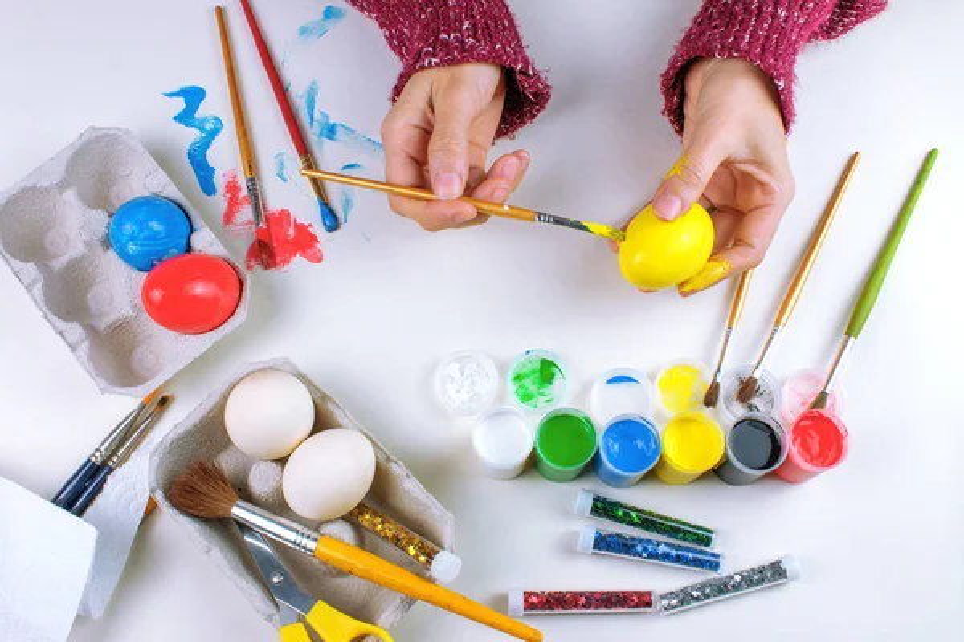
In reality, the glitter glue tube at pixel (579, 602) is 11mm wide.
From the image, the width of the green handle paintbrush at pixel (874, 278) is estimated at 8mm.
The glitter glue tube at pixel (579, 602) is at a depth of 590mm.
